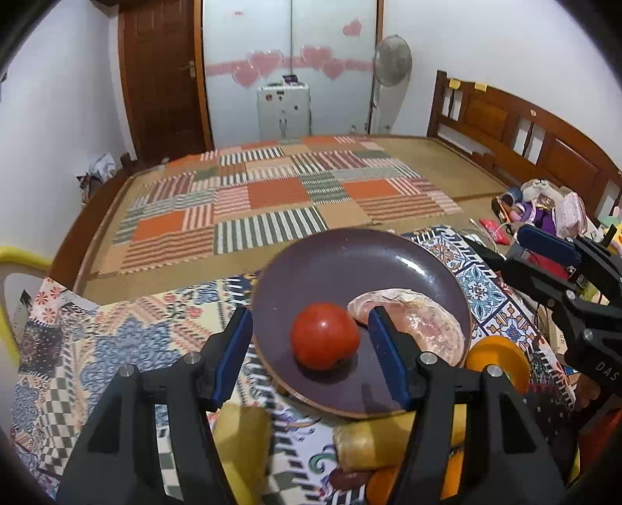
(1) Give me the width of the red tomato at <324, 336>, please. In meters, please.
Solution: 0.046 m wide.
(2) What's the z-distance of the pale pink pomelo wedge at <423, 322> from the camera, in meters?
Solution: About 0.167 m from the camera.
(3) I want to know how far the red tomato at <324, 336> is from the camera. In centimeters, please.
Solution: It's 14.3 cm away.
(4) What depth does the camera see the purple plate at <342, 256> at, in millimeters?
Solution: I'd say 251 mm.
